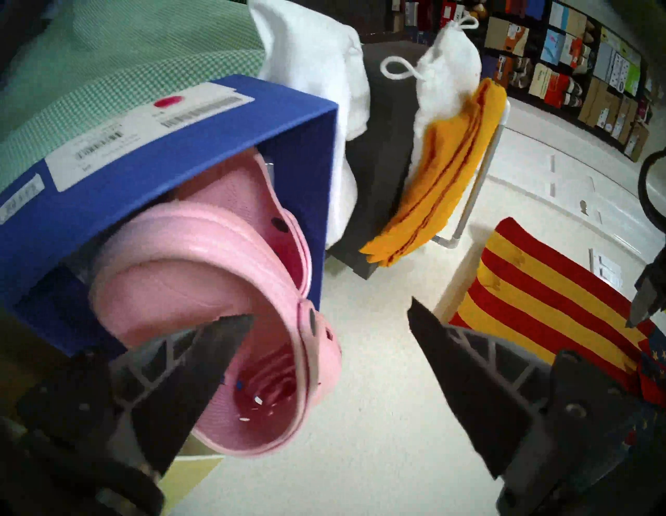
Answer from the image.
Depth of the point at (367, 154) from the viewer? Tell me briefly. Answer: Looks like 25.3 cm.
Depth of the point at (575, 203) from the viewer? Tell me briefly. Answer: Looks like 77.8 cm.
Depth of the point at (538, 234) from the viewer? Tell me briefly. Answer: Looks like 56.2 cm.
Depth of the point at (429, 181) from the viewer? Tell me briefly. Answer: Looks like 22.9 cm.
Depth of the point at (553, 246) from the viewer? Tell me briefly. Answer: Looks like 53.8 cm.
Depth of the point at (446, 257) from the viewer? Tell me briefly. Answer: Looks like 51.7 cm.
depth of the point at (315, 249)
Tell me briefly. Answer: 22.7 cm.
